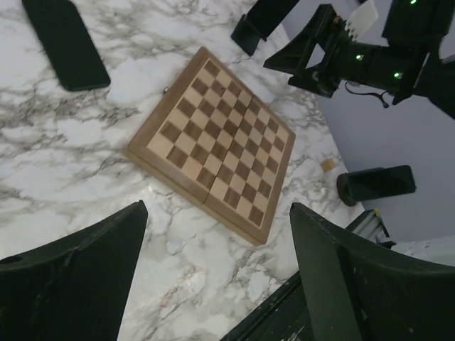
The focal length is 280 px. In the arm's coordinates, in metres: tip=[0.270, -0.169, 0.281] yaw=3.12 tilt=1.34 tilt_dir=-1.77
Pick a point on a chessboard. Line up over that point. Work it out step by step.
Chessboard: pixel (210, 141)
Where the gripper would land: (95, 257)
Error right in the image ≈ 0.148 m
Error up in the image ≈ 0.203 m
Image right, in the arm's axes = (cos(yaw), sin(yaw)) = (cos(3.12), sin(3.12)) = (-1.000, 0.022)
Image up, in the arm's axes = (-sin(yaw), cos(yaw)) = (-0.022, -1.000)
Move = error right × image right + error up × image up = 0.148 × (-1.000, 0.022) + 0.203 × (-0.022, -1.000) = (-0.152, -0.200) m
New position = tip + move = (0.270, -0.169) + (-0.152, -0.200) = (0.118, -0.369) m
Distance to move = √((-0.152)² + (-0.200)²) = 0.251 m
Already lined up (within 0.02 m)? 0.251 ≥ 0.02, so no
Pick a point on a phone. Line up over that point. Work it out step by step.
Phone: pixel (55, 20)
Where the gripper would land: (95, 257)
Error right in the image ≈ -0.116 m
Error up in the image ≈ 0.323 m
Image right, in the arm's axes = (cos(yaw), sin(yaw)) = (cos(3.12), sin(3.12)) = (-1.000, 0.022)
Image up, in the arm's axes = (-sin(yaw), cos(yaw)) = (-0.022, -1.000)
Move = error right × image right + error up × image up = -0.116 × (-1.000, 0.022) + 0.323 × (-0.022, -1.000) = (0.109, -0.326) m
New position = tip + move = (0.270, -0.169) + (0.109, -0.326) = (0.379, -0.495) m
Distance to move = √(0.109² + (-0.326)²) = 0.344 m
Already lined up (within 0.02 m)? 0.344 ≥ 0.02, so no
